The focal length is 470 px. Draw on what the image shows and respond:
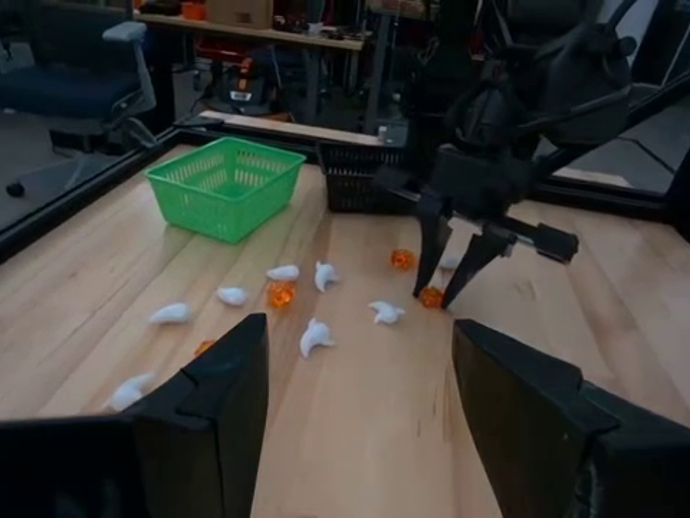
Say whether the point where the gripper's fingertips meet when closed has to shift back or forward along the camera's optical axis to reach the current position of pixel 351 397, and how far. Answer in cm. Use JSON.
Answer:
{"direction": "forward", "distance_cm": 21.1}

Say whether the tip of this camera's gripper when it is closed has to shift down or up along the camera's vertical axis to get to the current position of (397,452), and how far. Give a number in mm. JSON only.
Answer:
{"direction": "down", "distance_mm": 100}

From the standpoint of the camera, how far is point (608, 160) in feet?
10.79

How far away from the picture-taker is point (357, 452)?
284 mm

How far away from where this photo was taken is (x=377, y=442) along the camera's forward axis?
0.29 meters

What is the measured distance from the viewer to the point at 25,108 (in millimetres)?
1856

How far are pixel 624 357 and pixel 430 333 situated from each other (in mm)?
166

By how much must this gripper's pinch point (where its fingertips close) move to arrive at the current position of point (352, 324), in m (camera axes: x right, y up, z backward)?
(-0.003, -0.034, -0.278)

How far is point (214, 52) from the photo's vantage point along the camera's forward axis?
2816 millimetres

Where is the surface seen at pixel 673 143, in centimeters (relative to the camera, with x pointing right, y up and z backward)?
(256.3, 90.3, -361.3)

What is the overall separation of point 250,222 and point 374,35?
2432mm

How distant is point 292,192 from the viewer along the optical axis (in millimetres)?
555

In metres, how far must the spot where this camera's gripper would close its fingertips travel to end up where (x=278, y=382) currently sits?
0.23

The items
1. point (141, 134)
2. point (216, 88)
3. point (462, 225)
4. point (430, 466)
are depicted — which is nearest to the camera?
point (430, 466)

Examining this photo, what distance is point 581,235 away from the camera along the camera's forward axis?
0.58m

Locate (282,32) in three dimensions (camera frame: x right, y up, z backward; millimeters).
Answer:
(-332, 1203, -2474)

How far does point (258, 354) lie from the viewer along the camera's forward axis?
8.6 cm

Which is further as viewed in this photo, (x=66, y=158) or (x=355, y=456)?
(x=66, y=158)

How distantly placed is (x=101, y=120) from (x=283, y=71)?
118.9cm

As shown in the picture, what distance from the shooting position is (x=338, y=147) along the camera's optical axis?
24.63 inches

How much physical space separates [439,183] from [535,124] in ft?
0.25

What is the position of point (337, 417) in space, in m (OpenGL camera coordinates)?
(-0.005, -0.104, -0.305)

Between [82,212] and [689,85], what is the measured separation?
2.363ft

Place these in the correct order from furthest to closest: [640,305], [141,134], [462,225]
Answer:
[141,134] → [462,225] → [640,305]

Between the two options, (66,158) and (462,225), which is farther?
(66,158)

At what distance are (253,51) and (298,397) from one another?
2.64 metres

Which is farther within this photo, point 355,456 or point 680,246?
point 680,246
